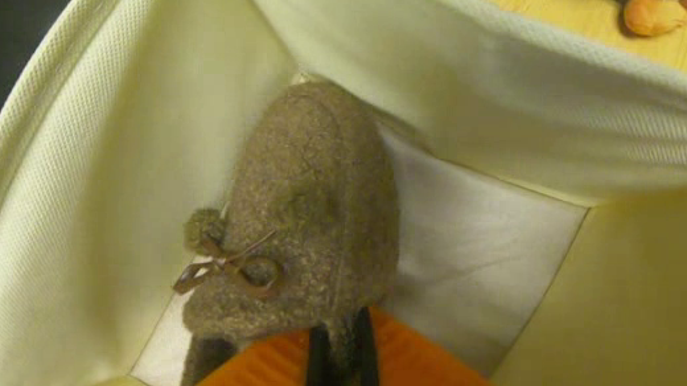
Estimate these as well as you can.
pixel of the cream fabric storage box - x=106, y=180
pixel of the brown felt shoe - x=311, y=206
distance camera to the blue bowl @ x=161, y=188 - blue bowl not found
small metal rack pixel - small metal rack not visible
